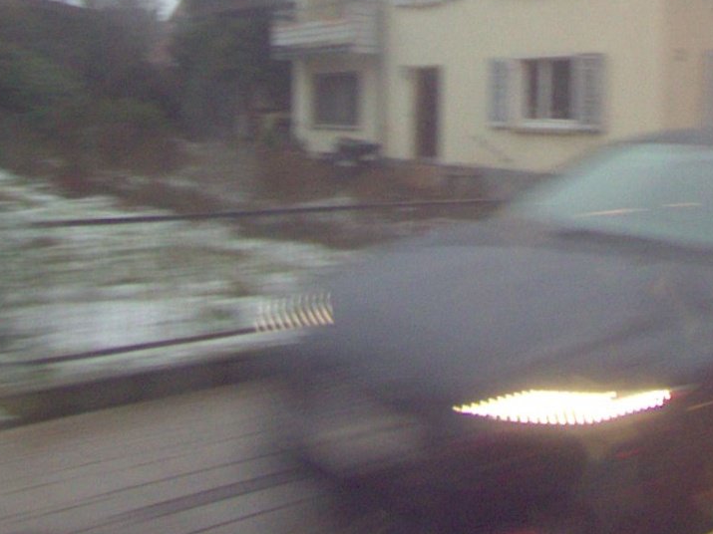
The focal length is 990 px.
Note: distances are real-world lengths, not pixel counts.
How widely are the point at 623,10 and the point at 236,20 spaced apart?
45.5ft

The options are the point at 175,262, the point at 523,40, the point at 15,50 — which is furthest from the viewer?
the point at 15,50

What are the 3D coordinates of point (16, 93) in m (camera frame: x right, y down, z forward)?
(-8.65, -4.30, 25.37)

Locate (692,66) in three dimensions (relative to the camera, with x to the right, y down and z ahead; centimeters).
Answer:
(520, -297, 1480)

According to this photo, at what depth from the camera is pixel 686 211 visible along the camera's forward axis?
519 centimetres

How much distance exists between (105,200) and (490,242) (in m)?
12.1

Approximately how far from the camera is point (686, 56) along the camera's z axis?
14702 millimetres

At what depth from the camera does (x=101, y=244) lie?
9.55m

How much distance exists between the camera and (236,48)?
26.7 metres

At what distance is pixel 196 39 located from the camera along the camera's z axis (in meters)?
29.4

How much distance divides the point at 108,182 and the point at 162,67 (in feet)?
56.9

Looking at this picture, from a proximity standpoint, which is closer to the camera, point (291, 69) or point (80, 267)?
point (80, 267)

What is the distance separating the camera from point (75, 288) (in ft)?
25.2

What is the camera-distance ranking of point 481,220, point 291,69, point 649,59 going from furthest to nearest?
point 291,69 > point 649,59 > point 481,220

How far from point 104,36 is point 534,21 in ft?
63.3

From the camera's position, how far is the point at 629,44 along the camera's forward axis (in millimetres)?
15174

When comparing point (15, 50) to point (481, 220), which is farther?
point (15, 50)

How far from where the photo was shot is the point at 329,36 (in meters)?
21.8

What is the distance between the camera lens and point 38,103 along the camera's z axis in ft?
81.0

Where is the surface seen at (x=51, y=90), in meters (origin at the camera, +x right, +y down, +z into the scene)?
(-7.64, -4.29, 24.94)

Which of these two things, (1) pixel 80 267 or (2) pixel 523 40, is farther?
(2) pixel 523 40

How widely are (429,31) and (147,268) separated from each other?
511 inches

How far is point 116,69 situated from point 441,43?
16.6 m
